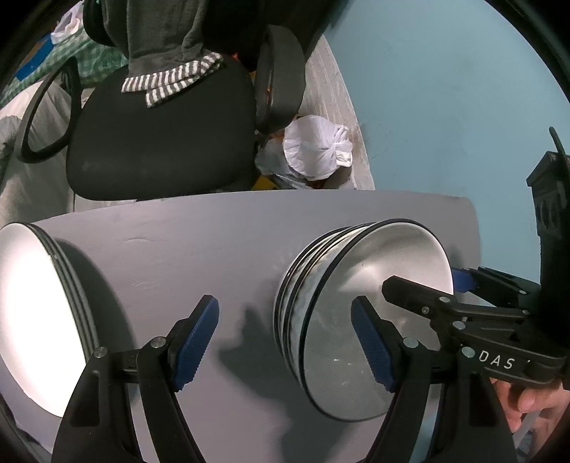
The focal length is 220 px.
**How far does the camera sit from the tied white plastic bag at x=315, y=150 in inches?**
22.0

**Between the spot at x=171, y=364 and the black office chair at x=160, y=142, which is further from where the shot was taken?**
black office chair at x=160, y=142

**Judge whether the blue wall at x=445, y=106 lies more than 5 inches away from the camera. (yes/no)**
yes

**Determine whether the grey table at x=221, y=242 is positioned at a distance of less than 15 inches from the camera. (yes/no)**
yes

**Check which of the spot at x=265, y=172 and the spot at x=435, y=249 is farther from the camera.**
spot at x=265, y=172

